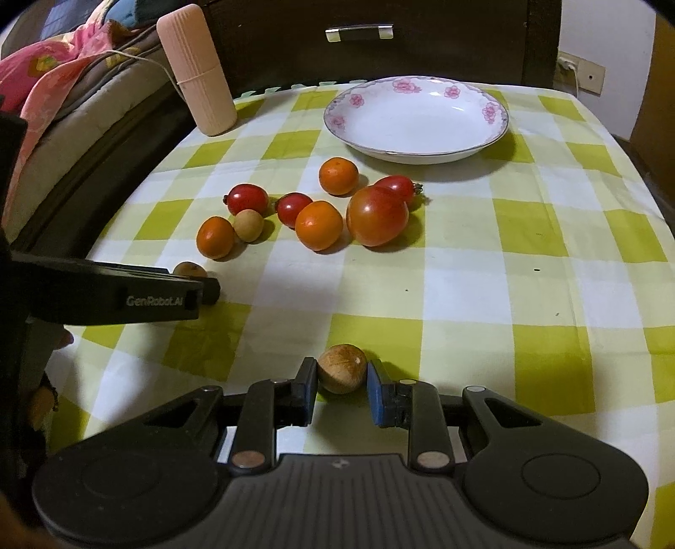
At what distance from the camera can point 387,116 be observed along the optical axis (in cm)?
30.3

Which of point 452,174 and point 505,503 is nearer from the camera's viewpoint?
point 505,503

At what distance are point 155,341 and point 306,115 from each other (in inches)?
12.11

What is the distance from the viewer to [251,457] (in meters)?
0.058

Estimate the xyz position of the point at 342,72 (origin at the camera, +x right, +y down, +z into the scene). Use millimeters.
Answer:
(3, -324, 379)

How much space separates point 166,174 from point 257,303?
0.254 m

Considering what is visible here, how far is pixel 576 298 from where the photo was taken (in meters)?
0.168

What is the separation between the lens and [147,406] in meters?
0.173

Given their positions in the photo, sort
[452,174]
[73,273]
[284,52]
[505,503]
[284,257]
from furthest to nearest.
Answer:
1. [284,52]
2. [452,174]
3. [284,257]
4. [73,273]
5. [505,503]

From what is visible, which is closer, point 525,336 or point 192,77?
point 525,336

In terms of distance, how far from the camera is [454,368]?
0.164 metres

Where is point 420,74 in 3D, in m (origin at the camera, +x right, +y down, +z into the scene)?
(0.113, -0.307, 0.355)

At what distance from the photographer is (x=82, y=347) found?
0.204 metres

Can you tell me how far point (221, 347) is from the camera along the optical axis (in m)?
0.193

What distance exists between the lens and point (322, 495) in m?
0.047

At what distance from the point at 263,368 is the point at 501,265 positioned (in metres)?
0.168

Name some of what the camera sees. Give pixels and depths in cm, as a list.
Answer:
- dark drawer cabinet (359,38): 31.5 cm

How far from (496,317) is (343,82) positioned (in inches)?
15.91
